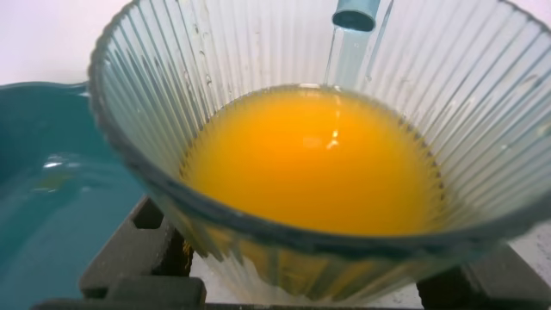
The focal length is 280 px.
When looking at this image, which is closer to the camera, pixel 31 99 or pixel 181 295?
pixel 181 295

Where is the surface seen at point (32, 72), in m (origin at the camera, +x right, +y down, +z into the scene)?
(-0.259, -0.092, 0.297)

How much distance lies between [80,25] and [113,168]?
0.452 feet

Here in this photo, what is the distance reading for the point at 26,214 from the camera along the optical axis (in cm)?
25.1

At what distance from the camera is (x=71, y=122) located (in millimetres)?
264

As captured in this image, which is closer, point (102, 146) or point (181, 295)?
point (181, 295)

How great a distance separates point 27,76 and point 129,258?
0.347 m

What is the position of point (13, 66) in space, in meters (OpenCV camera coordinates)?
(-0.275, -0.097, 0.293)

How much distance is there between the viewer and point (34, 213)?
0.253 meters

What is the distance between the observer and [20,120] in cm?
25.2

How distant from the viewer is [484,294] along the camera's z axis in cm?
6.5

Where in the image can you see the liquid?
(314, 164)

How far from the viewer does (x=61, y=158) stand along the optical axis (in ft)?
0.910

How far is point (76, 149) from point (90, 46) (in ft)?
0.337

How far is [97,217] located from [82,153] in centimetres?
7.0

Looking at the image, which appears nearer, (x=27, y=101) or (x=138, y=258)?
(x=138, y=258)

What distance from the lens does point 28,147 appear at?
263 mm

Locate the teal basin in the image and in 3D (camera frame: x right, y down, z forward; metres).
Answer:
(43,189), at (-0.221, 0.031, 0.266)

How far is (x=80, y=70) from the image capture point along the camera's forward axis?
0.294m
